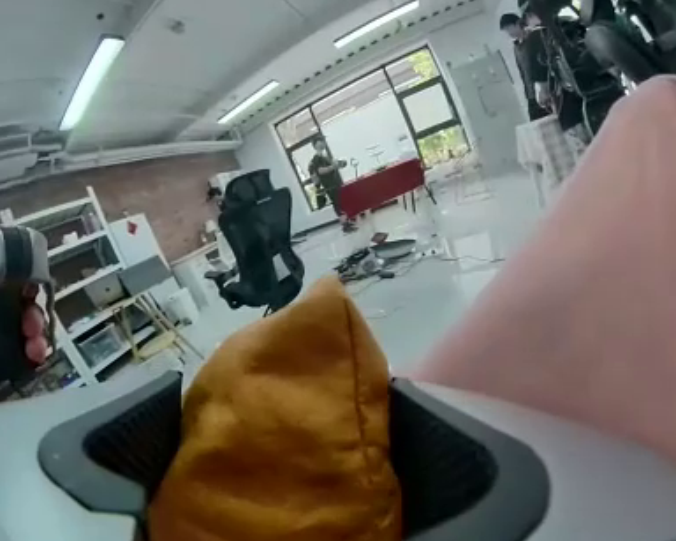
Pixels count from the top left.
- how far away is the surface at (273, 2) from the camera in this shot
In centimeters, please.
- Maybe 190.1 centimeters.
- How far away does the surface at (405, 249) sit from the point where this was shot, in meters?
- Close to 2.451 meters.
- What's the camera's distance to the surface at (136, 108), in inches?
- I'd estimate 97.7 inches.
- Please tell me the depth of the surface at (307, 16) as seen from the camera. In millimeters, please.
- That's 2362 millimeters.
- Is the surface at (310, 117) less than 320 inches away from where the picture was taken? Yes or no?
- yes
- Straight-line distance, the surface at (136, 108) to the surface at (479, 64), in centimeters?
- Somewhere around 512.4 centimeters.
